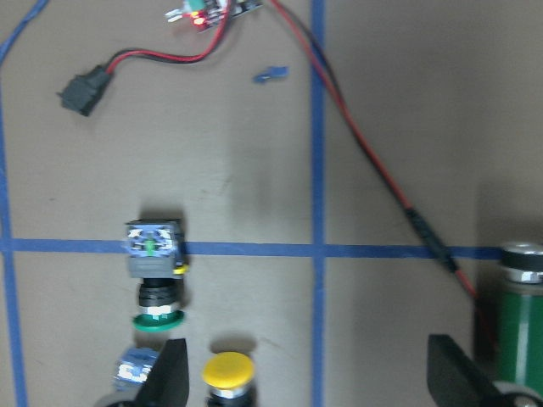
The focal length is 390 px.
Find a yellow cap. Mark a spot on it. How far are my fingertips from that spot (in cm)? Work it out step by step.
Where the fingertips would meet: pixel (304, 346), depth ≈ 16.0 cm
Yellow cap: pixel (231, 369), depth ≈ 29.4 cm
Forward = object depth - fingertip depth = 29.4 - 16.0 = 13.4 cm
Right of the fingertips ≈ -4.4 cm
Down from the fingertips ≈ 6.5 cm
Straight-line distance = √(forward² + right² + down²) = √(13.4² + (-4.4)² + 6.5²) = 15.5 cm
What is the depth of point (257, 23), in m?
0.284
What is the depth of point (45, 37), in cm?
28.5
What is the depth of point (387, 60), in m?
0.287
